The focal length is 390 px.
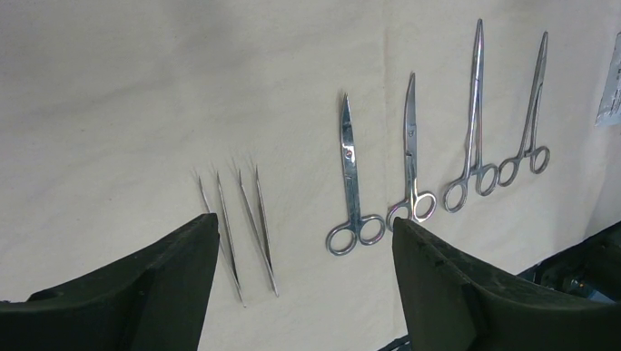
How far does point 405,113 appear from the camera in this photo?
0.29 m

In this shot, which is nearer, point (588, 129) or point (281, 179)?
point (281, 179)

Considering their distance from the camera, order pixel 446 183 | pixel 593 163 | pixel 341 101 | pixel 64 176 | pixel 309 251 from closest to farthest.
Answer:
pixel 64 176 < pixel 341 101 < pixel 309 251 < pixel 446 183 < pixel 593 163

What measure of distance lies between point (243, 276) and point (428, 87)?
196mm

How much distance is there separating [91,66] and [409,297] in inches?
7.28

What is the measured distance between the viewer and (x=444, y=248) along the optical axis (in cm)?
10.5

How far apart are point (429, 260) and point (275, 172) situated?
176mm

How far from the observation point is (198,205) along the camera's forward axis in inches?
9.95

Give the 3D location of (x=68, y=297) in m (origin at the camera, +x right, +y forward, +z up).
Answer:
(-0.044, 0.070, -0.022)

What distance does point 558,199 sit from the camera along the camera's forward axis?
0.43 m

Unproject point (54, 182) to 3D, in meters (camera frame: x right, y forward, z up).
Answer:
(-0.139, 0.211, -0.004)

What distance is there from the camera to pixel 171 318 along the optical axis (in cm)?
9.8

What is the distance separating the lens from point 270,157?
260mm

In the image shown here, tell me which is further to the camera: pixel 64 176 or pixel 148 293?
pixel 64 176

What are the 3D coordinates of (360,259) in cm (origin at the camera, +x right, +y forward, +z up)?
(4.3, 33.7, -7.2)

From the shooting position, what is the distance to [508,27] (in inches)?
11.77

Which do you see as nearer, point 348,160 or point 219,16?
point 219,16

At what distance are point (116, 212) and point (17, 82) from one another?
85 millimetres

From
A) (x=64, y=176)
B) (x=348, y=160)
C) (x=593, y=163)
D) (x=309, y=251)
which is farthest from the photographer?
(x=593, y=163)

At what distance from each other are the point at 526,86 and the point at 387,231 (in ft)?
0.56

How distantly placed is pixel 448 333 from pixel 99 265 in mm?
223

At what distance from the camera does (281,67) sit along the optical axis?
23.8 centimetres

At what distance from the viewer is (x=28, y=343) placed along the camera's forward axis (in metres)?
0.05
